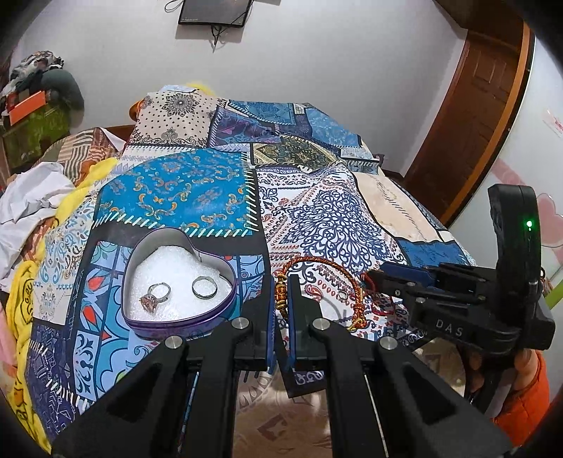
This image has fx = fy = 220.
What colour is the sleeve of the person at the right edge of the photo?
Bright orange
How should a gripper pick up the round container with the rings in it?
Grip it gently by its sides and keep it level so the rings don't slide out.
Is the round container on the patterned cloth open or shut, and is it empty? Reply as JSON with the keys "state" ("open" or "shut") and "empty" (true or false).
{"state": "open", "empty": false}
Determine the distance from the spot at pixel [335, 297] to the spot at pixel [176, 282].
13.5 centimeters
The spot at pixel [148, 106] to the spot at pixel [261, 355], how far?
65.3 centimeters
